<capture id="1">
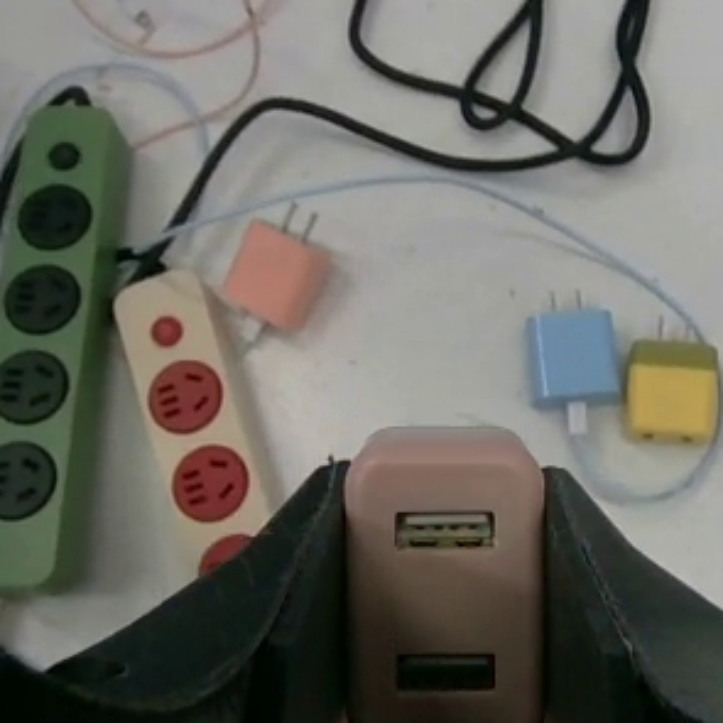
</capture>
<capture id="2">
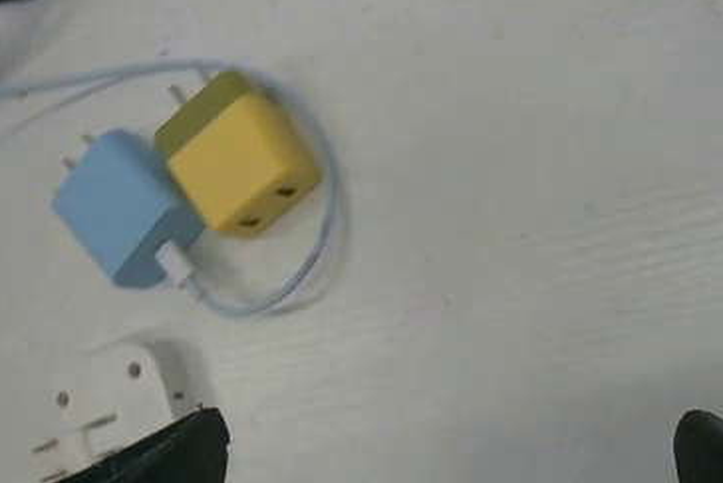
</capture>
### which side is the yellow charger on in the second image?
Left.

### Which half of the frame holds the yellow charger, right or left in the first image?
Right.

